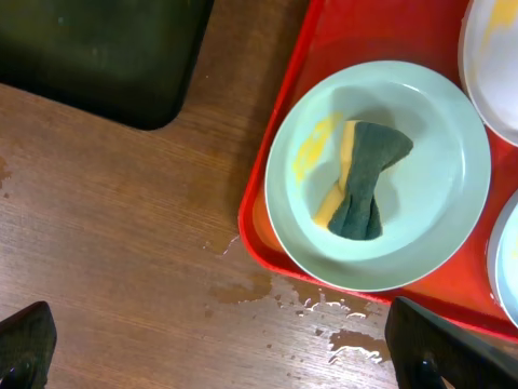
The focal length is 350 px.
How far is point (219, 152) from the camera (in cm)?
29.2
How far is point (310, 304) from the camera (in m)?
0.322
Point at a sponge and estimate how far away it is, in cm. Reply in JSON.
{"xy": [375, 146], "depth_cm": 26.4}
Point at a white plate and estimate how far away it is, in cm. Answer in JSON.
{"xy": [393, 93], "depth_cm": 28.7}
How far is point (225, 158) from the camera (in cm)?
29.3
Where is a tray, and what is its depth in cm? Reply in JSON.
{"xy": [357, 31], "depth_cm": 28.2}
